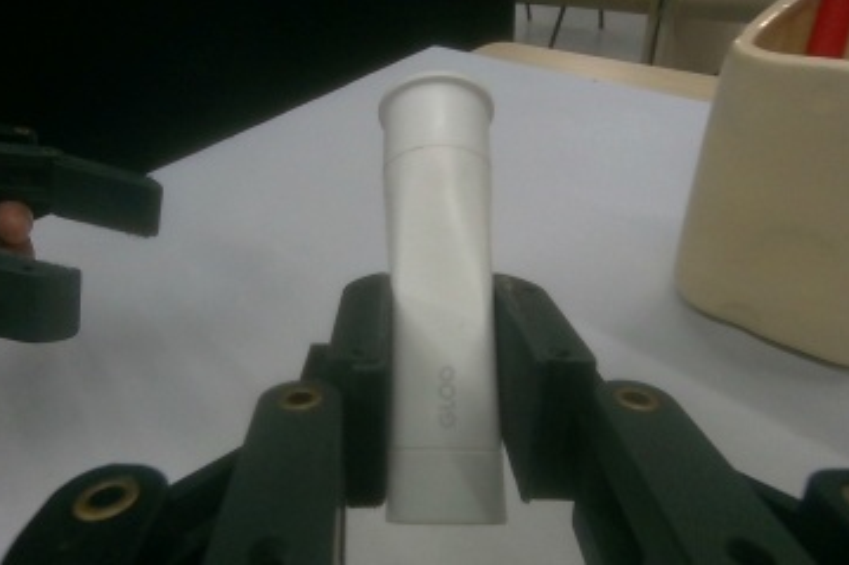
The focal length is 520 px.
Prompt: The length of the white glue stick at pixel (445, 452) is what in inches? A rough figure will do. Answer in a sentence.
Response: I'd guess 3 inches.

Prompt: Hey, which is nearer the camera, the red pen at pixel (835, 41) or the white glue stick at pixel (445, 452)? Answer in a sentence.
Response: The white glue stick is in front.

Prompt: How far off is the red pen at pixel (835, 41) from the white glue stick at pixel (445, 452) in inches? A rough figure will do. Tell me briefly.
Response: approx 8 inches

